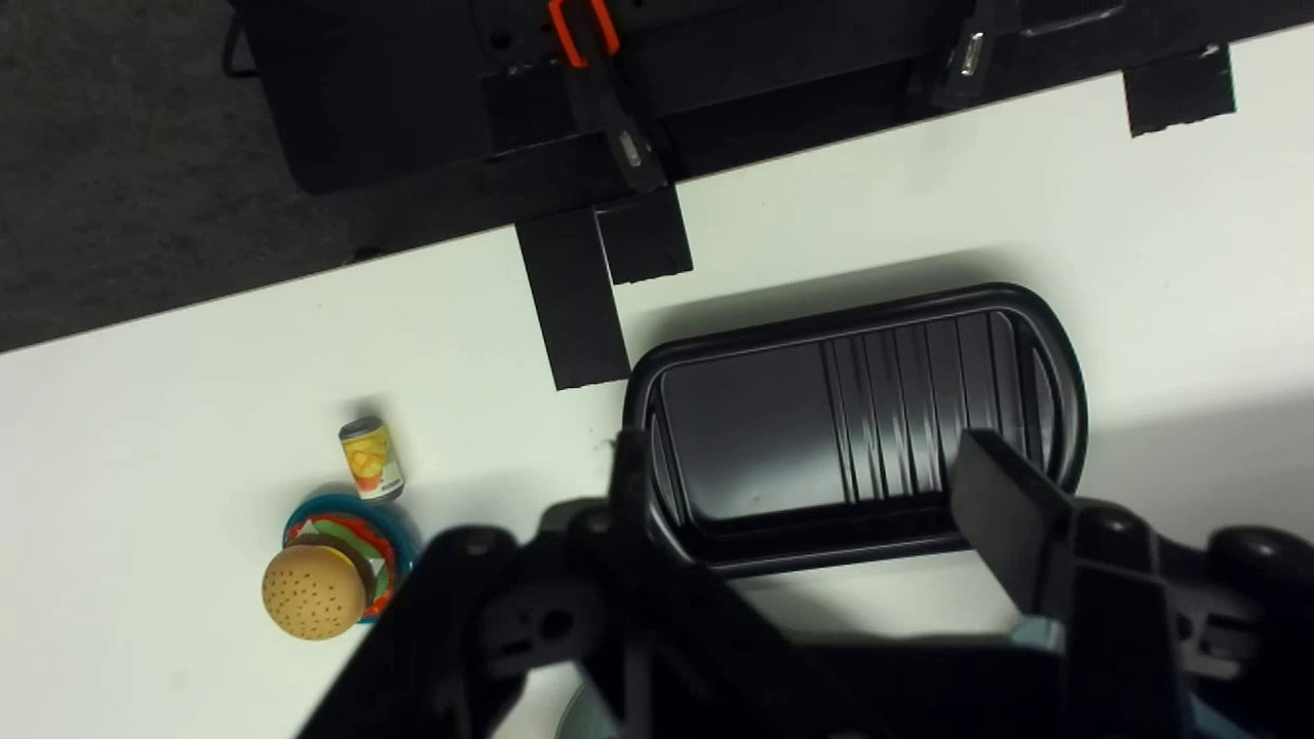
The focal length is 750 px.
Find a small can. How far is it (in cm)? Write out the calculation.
Location: (373, 459)
Edges: (358, 418), (387, 500)
Apparent size = √((387 − 358)² + (500 − 418)²) = 87 px
Actual size ≈ 5.8 cm
Depth = focal length × actual size / apparent size = 750 × 5.8 / 87 = 50.0 cm
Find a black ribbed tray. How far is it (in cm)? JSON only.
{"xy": [760, 430], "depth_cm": 47.2}
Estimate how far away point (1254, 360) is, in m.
0.420
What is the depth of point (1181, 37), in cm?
38.6
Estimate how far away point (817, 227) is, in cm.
43.7
